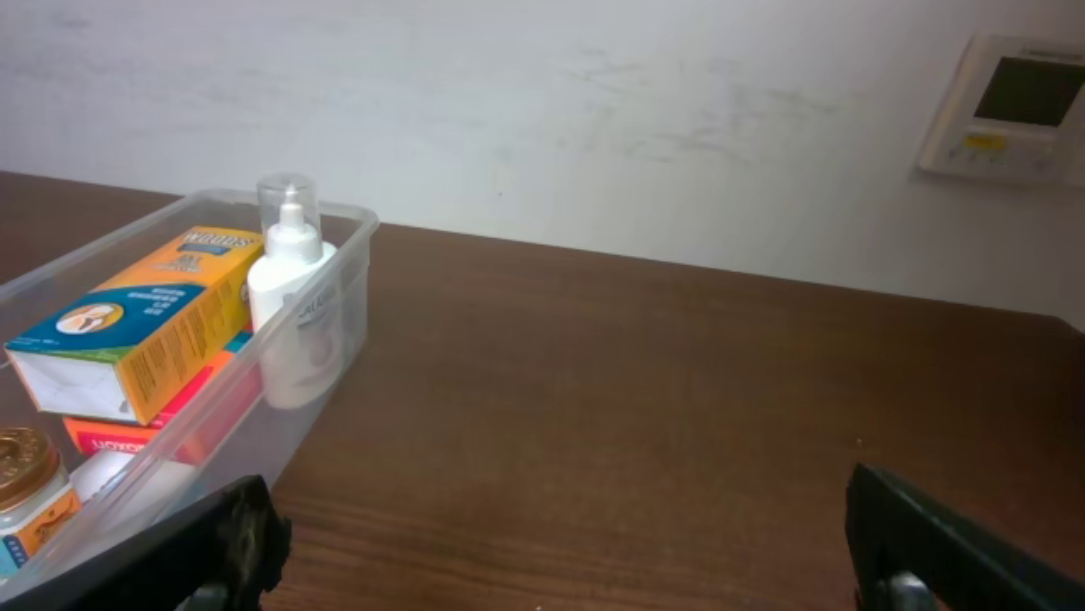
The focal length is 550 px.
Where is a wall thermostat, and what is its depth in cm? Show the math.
Pixel: (1004, 134)
Edges: (997, 178), (1013, 38)
Size in the image = √((1013 − 997)² + (178 − 38)²) = 141 px
Real size ≈ 12.7 cm
Depth = focal length × real size ÷ size in the image = 550 × 12.7 ÷ 141 = 49.5 cm
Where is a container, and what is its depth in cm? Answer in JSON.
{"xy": [250, 431], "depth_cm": 26.3}
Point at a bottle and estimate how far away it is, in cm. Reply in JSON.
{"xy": [302, 353], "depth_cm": 30.8}
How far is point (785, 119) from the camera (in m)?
0.541
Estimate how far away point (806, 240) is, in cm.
59.7
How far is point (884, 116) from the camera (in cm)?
53.0
